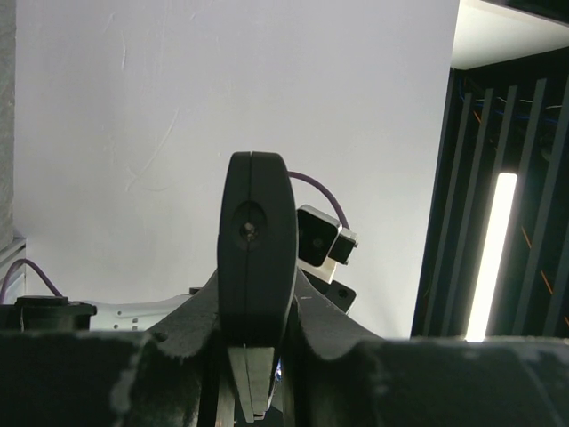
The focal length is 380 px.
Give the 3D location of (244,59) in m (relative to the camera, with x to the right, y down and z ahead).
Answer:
(-0.083, -0.319, 0.787)

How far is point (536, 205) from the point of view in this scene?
1967 mm

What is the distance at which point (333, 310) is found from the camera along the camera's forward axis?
9.4 centimetres

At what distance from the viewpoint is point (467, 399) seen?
3.2 cm

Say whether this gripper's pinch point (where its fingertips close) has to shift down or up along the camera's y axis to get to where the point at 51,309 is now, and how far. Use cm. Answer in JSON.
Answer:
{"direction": "down", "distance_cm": 9.3}

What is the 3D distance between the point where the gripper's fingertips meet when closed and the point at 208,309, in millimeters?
57

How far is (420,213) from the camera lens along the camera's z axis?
99.4 cm

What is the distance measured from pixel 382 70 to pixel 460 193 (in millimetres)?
1748

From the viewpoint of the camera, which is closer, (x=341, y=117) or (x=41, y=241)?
(x=41, y=241)

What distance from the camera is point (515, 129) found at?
2093 mm

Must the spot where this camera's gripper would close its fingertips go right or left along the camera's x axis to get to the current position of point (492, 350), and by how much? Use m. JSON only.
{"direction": "right", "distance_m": 0.029}

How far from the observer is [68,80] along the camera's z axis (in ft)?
2.234

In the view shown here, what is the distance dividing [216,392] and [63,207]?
2.521 feet

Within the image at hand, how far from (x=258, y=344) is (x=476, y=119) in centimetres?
262.5

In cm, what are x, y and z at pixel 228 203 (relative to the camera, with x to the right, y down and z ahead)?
(-1.1, -0.2, 7.1)

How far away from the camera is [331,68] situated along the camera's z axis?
0.849 metres

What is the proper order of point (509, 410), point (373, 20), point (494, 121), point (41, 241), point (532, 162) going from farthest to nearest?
1. point (494, 121)
2. point (532, 162)
3. point (373, 20)
4. point (41, 241)
5. point (509, 410)

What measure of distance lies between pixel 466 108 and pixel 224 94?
6.822ft

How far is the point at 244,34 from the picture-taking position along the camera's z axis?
30.63 inches

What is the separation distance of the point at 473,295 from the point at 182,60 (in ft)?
6.567

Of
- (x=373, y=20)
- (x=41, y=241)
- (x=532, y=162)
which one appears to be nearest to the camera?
(x=41, y=241)

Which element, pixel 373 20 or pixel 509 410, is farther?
pixel 373 20

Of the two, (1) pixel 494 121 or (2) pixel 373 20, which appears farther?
(1) pixel 494 121

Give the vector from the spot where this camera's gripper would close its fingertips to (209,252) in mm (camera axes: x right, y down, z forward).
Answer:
(-155, 65, 684)

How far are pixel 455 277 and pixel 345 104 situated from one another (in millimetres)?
1834

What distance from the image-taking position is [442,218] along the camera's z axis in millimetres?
2514

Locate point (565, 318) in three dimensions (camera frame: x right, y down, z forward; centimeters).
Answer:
(129.4, 48.6, 182.1)
